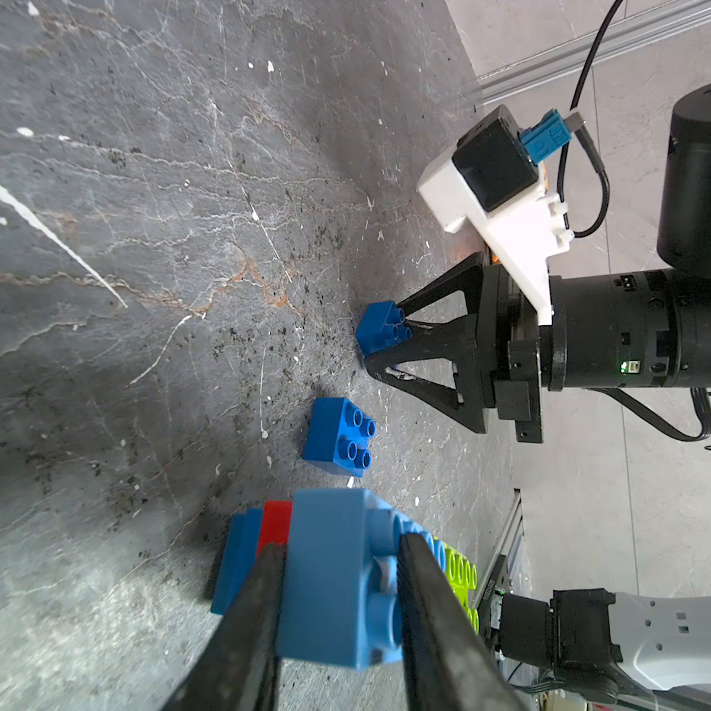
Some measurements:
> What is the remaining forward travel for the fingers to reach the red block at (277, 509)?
Around 2.8 centimeters
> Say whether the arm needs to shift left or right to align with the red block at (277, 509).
Left
